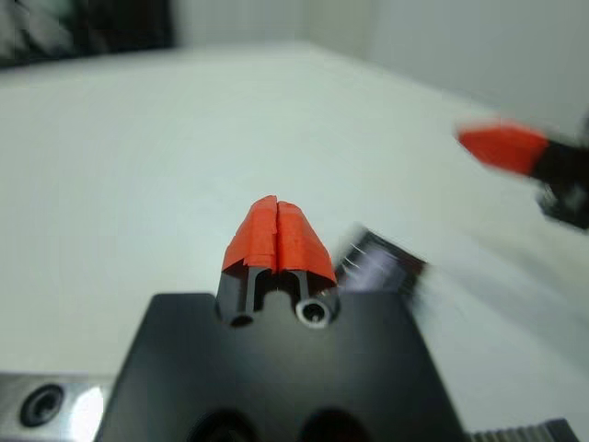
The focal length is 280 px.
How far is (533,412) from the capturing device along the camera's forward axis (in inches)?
6.17

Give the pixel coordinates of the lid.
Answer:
(377,262)

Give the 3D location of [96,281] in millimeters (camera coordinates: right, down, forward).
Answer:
(-116, 32, 177)

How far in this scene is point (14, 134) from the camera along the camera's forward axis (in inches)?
10.67

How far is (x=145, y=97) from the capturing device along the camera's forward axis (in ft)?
1.278

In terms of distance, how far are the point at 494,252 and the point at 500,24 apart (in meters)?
0.626

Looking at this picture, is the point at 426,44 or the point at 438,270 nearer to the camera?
the point at 438,270

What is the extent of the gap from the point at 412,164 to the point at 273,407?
1.259ft

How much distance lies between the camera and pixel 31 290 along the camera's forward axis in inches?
6.48

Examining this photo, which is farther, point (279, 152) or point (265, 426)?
point (279, 152)

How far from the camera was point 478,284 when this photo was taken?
225 mm

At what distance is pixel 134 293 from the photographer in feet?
0.576

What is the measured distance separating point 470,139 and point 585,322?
0.575ft

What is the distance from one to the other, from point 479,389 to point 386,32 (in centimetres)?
89.0

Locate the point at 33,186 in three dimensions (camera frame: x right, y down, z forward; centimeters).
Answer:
(-19.8, -3.7, 22.3)

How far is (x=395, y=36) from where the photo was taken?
742 millimetres

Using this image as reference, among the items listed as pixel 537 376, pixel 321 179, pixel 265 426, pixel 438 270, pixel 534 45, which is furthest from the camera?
pixel 534 45

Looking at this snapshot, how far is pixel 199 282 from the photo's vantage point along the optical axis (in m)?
0.189
